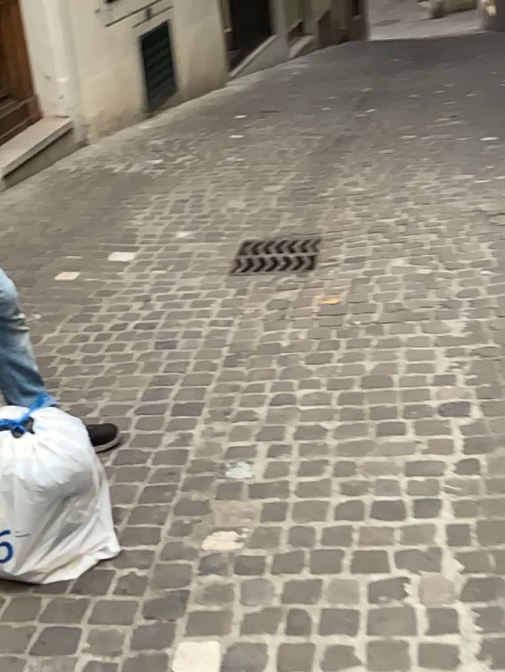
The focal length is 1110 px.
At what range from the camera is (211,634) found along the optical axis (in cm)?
238

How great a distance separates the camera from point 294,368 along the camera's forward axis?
3.62 m

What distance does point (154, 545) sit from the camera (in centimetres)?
273

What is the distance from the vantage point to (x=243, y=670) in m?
2.26

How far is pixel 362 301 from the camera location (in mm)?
4130

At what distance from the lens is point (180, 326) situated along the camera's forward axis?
409 cm

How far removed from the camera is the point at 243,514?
2.82 meters

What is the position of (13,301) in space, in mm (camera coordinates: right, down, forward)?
(-642, -95, 2958)

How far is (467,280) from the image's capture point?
4.19m

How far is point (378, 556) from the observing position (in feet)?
8.45

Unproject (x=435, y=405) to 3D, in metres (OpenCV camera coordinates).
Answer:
(0.53, 0.20, 3.24)
